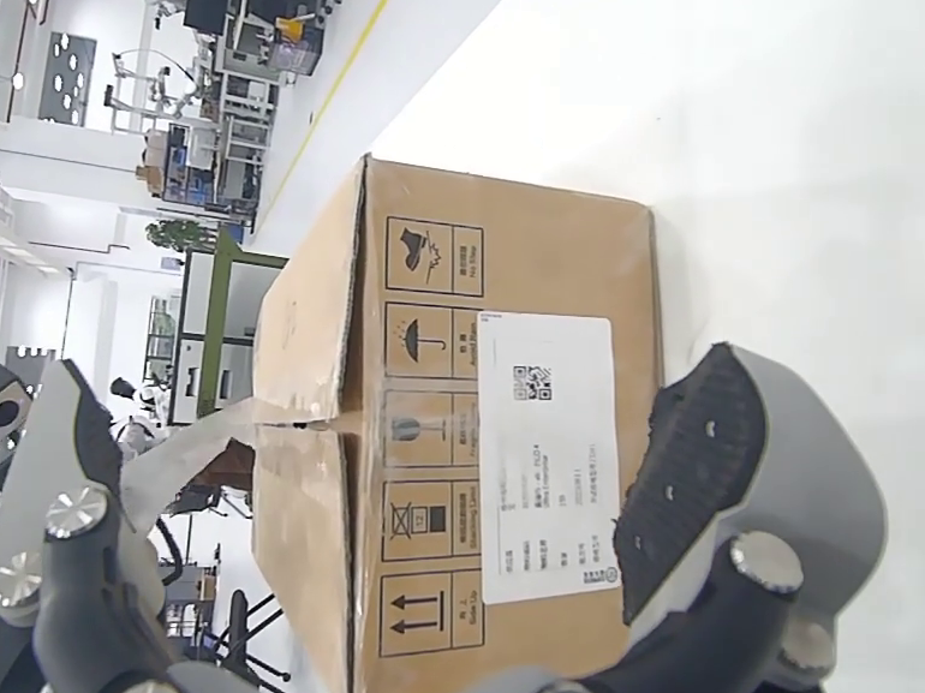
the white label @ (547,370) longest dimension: 12.8 centimetres
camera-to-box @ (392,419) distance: 24.0 centimetres
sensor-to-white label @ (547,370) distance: 26.5 centimetres
